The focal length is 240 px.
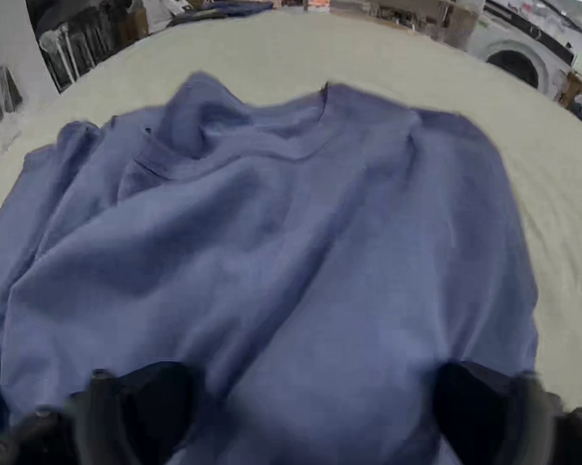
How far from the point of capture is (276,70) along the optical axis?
231 millimetres

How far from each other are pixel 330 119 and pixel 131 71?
1.120ft

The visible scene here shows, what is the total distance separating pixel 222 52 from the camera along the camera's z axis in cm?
28.2

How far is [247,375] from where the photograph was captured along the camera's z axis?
11.3 cm

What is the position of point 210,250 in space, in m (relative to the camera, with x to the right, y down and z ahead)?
(-0.049, 0.010, 0.143)

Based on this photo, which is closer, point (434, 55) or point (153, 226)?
point (153, 226)

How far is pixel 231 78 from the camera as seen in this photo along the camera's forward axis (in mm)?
222

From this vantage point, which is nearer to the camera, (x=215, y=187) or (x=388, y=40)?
(x=215, y=187)

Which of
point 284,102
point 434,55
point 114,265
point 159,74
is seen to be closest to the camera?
point 114,265

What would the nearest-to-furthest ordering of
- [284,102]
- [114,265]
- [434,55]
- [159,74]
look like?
[114,265]
[284,102]
[159,74]
[434,55]

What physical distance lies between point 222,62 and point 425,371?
36.8 cm

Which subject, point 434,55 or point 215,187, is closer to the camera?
point 215,187

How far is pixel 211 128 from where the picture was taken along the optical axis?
184 mm

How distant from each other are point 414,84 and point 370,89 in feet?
0.26

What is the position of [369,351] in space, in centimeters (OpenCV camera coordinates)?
(4.1, 6.3, 11.4)

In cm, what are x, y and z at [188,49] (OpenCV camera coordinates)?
(-17.3, -30.1, 31.0)

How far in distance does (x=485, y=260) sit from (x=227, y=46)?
1.382ft

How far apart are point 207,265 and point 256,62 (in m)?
0.25

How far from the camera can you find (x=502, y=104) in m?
0.26

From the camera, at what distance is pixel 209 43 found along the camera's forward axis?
1.065 ft

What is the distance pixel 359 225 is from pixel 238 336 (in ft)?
0.31

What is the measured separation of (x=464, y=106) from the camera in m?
0.22

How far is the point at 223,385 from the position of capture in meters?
0.11
